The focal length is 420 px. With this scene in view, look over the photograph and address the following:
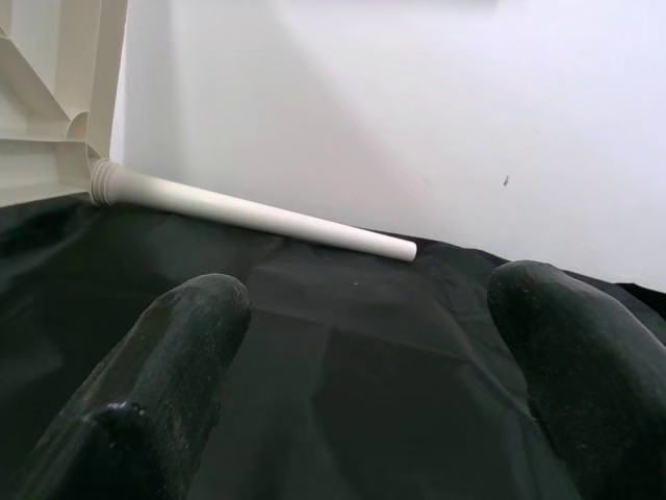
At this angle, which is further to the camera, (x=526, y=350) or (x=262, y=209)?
(x=262, y=209)

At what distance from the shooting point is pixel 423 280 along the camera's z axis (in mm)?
455

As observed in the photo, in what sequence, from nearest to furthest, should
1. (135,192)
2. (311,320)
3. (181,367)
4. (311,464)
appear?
(181,367) < (311,464) < (311,320) < (135,192)

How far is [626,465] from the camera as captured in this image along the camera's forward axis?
6.0 cm

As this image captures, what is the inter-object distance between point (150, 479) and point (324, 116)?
55.4 cm

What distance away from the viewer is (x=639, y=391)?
0.06m

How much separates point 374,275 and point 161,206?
0.25 m

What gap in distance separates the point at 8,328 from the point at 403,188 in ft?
1.54

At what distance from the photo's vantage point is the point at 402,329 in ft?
1.11

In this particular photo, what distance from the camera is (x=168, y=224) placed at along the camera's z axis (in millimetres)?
455

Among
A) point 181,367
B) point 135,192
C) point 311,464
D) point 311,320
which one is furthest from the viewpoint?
point 135,192

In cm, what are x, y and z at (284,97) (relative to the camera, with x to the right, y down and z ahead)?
(-6.9, -19.6, 57.2)

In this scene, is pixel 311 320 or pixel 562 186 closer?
pixel 311 320

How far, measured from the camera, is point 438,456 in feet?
0.72

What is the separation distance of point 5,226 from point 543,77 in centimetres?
60.2

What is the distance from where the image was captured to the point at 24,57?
31.7cm

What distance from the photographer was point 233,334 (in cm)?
8.8

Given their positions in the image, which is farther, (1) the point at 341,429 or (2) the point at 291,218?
(2) the point at 291,218

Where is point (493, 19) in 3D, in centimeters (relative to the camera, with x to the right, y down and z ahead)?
(19.1, -27.0, 51.2)

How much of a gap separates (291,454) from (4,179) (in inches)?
11.84

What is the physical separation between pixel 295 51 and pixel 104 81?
0.24 meters

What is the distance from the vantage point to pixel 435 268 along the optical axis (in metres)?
0.49

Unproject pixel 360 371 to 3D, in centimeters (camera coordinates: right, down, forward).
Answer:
(1.6, 8.4, 27.6)
